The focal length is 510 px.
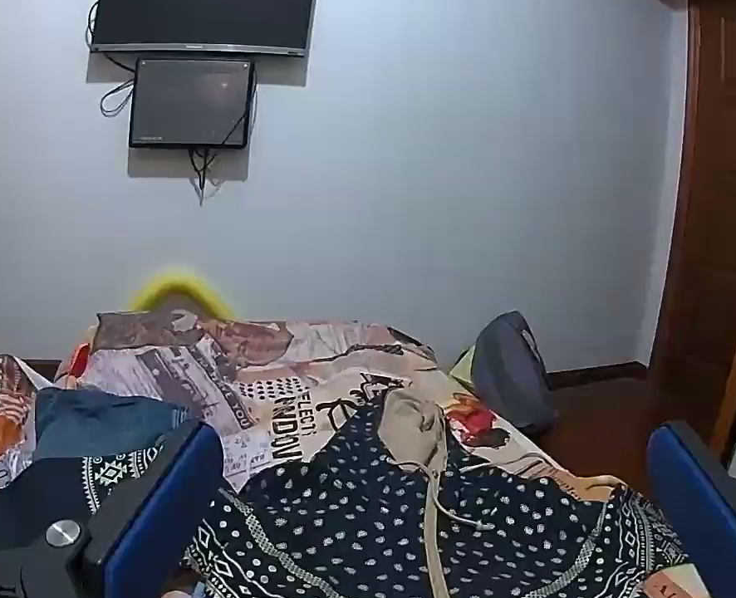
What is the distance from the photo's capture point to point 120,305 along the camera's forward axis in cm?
162.3

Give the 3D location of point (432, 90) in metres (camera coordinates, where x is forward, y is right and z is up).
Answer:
(1.683, 0.215, 0.735)

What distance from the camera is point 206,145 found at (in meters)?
1.494

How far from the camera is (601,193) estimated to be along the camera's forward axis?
197.5cm

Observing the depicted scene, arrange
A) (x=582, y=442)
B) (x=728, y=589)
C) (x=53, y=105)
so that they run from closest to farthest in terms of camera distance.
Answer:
(x=728, y=589), (x=53, y=105), (x=582, y=442)

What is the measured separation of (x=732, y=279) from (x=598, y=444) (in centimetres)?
89.0

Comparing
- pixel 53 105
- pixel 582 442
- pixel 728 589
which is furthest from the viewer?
pixel 582 442

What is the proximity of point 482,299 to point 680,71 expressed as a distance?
1.448 metres

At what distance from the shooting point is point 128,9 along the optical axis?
1301 millimetres

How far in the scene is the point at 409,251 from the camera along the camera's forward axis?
183.1 cm

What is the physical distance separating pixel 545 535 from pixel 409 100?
1.509 m

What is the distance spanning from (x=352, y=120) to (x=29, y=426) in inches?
53.25

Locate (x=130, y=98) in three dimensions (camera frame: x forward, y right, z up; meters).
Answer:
(1.447, -0.799, 0.637)

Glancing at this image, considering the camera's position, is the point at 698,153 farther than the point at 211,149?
Yes

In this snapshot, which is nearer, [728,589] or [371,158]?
[728,589]

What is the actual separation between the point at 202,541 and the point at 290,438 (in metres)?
0.271

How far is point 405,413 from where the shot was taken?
801mm

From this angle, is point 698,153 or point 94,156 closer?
point 94,156

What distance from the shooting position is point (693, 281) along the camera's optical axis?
6.278ft

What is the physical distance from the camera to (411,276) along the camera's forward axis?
1861 mm

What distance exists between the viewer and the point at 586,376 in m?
2.209

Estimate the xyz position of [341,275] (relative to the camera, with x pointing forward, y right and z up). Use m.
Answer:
(1.795, -0.096, 0.083)

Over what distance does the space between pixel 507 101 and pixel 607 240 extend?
78.1 centimetres
